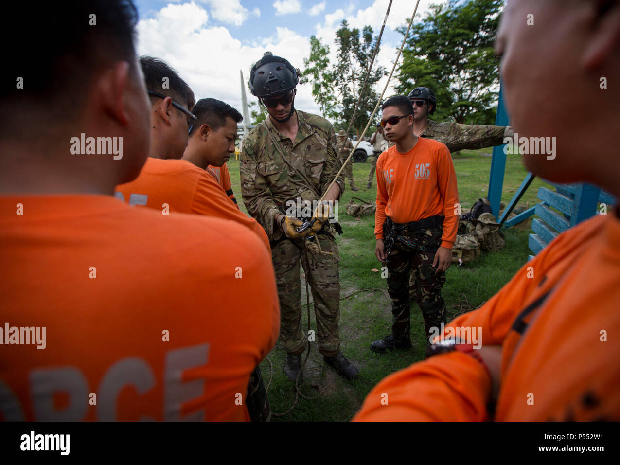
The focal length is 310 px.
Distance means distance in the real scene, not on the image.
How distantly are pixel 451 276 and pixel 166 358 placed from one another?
512cm

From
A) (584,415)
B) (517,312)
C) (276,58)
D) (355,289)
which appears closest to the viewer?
(584,415)

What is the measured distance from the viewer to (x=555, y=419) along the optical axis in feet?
1.81

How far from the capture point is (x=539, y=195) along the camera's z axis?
4.93 meters

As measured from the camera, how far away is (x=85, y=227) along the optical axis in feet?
2.11

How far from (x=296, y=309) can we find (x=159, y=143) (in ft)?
6.75

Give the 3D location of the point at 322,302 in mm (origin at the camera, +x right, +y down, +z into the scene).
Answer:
(129, 736, 3311)

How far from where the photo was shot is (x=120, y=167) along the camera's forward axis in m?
0.81

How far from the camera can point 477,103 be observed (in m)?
25.3

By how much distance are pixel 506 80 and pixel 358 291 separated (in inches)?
177

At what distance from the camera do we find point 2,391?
24.3 inches

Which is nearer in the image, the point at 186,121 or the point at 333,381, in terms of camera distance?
the point at 186,121

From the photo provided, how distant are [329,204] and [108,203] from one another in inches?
104

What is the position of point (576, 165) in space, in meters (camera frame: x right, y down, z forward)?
(0.55, -0.14, 0.64)

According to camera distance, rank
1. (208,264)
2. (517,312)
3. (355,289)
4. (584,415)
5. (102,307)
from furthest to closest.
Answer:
(355,289) → (517,312) → (208,264) → (102,307) → (584,415)

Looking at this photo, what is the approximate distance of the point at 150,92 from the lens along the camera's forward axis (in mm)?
2037

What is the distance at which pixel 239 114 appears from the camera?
2880mm

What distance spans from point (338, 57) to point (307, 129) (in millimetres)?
35646

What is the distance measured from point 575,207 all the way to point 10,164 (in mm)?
4720

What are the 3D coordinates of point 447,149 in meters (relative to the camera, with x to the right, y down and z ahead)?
(1.42, -0.86, 3.25)

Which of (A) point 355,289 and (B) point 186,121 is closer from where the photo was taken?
(B) point 186,121

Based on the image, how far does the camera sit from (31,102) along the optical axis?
0.68m

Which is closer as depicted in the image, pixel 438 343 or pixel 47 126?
pixel 47 126
